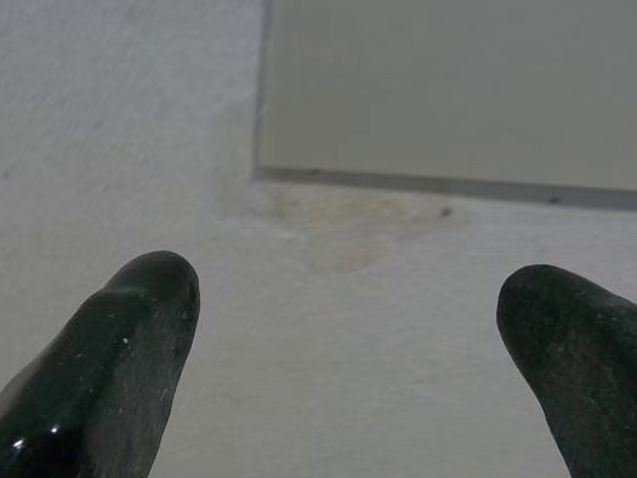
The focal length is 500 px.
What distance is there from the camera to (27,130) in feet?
0.547

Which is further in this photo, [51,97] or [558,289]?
[51,97]

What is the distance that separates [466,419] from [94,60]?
22.6 cm

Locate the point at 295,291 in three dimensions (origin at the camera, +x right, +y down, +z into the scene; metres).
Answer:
(-0.009, 0.021, 0.201)

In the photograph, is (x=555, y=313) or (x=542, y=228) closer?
(x=555, y=313)

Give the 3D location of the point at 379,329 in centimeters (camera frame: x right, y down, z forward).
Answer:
(2.7, 3.9, 21.5)

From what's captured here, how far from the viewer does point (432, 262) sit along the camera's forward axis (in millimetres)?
202

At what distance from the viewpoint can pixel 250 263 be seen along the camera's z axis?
0.193 metres

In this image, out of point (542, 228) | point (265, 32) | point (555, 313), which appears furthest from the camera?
point (542, 228)

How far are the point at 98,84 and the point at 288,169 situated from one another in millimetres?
68

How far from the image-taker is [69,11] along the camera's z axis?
0.493 feet

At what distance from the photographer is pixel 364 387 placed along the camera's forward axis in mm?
231

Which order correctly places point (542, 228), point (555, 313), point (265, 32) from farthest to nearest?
point (542, 228) > point (265, 32) > point (555, 313)

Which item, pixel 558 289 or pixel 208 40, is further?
pixel 208 40

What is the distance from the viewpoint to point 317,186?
7.18 inches

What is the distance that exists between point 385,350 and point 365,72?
0.120 metres

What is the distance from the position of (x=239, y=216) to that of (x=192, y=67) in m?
0.054

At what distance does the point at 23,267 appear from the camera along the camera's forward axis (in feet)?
0.630

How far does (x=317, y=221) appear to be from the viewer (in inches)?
7.38

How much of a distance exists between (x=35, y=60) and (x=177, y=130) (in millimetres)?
48

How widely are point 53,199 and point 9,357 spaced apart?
79 mm

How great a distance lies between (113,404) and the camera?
0.062 meters

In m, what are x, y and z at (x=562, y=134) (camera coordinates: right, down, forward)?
(0.089, -0.038, 0.179)
